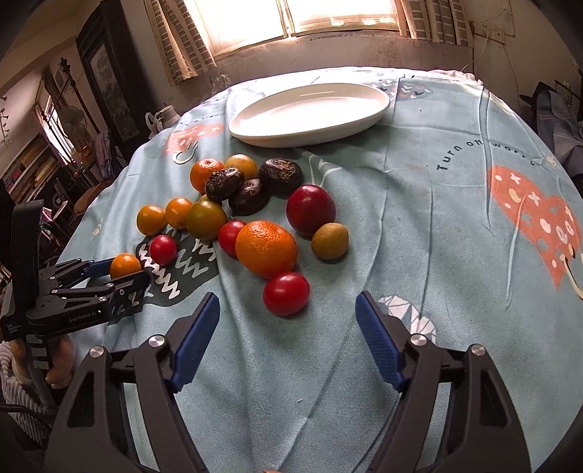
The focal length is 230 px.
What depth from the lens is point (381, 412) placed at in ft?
0.279

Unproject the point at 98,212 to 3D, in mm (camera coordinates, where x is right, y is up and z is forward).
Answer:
(-404, 51, 343)

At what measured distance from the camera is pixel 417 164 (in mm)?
201

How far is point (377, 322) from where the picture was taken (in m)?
0.086

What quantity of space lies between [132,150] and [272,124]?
1.784 m

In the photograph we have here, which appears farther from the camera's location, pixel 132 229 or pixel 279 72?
pixel 279 72

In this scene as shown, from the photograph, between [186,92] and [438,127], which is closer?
[438,127]

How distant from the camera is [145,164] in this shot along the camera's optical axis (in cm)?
39.7

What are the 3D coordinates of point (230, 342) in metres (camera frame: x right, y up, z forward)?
(-0.042, -0.072, 0.138)

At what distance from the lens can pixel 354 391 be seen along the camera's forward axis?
3.88 inches

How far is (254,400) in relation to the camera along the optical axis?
9.6 cm

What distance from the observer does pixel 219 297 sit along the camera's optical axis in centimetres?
16.4

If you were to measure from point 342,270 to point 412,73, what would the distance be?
2.038ft

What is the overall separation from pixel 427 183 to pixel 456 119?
0.575 feet

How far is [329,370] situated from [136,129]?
6.170 feet

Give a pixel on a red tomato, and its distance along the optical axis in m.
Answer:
[286, 293], 0.134 m

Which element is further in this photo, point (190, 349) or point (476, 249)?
point (476, 249)

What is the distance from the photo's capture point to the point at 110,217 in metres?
0.281
